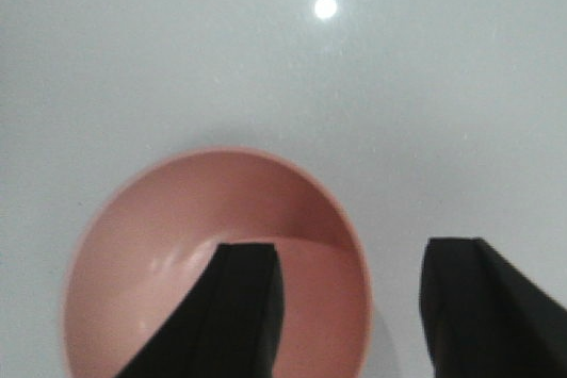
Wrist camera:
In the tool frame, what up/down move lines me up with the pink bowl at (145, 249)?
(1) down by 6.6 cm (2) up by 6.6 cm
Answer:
1
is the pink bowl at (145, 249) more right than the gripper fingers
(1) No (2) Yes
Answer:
1
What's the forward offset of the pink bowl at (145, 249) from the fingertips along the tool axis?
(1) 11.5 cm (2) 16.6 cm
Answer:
1
